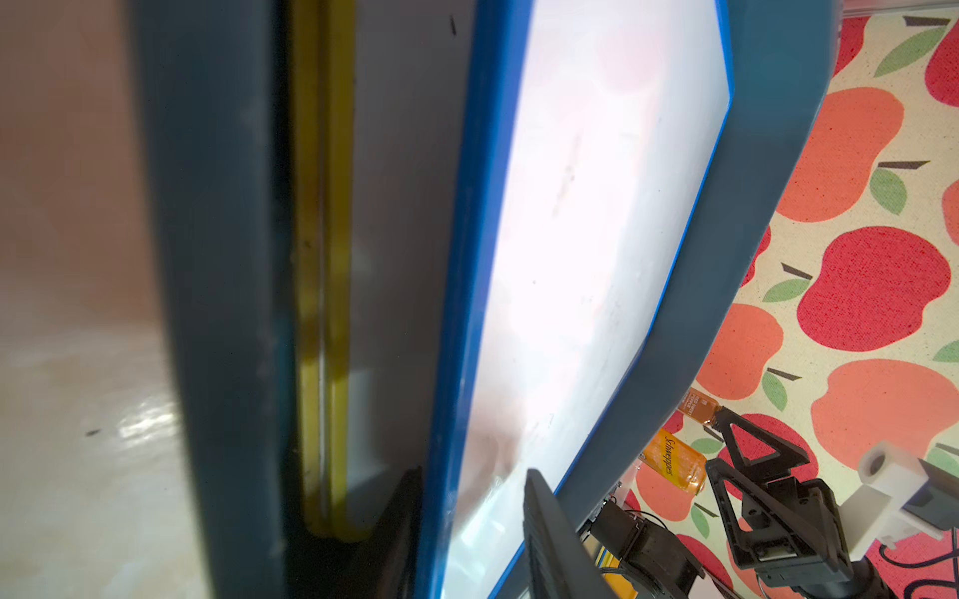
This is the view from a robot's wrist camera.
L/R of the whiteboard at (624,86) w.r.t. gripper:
right
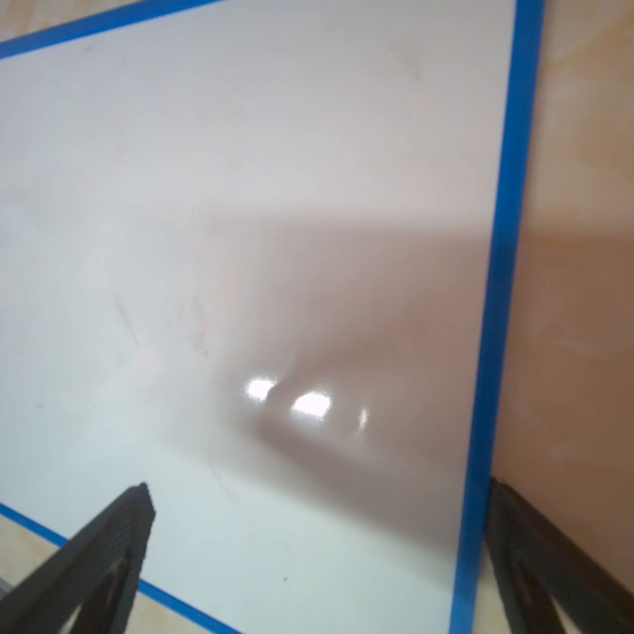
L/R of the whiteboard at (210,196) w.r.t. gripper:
left
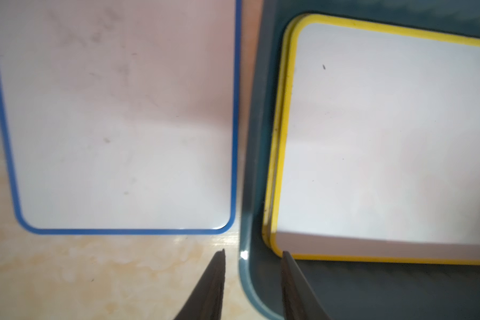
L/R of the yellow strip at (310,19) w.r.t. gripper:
right
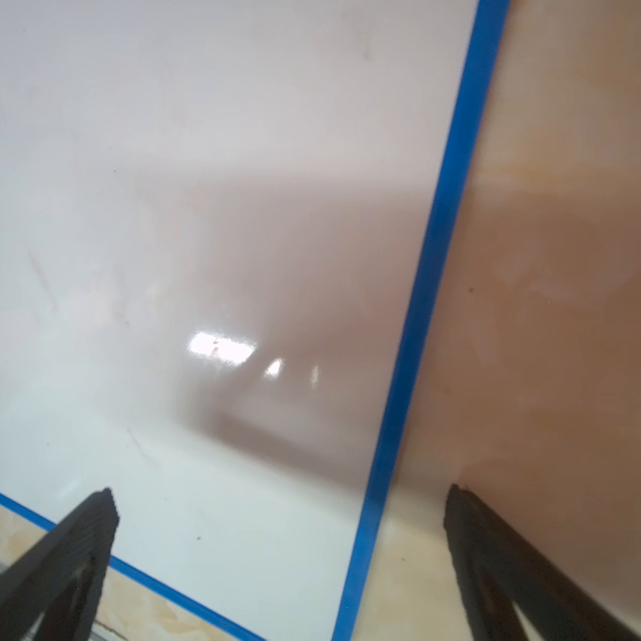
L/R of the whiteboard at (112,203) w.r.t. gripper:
left
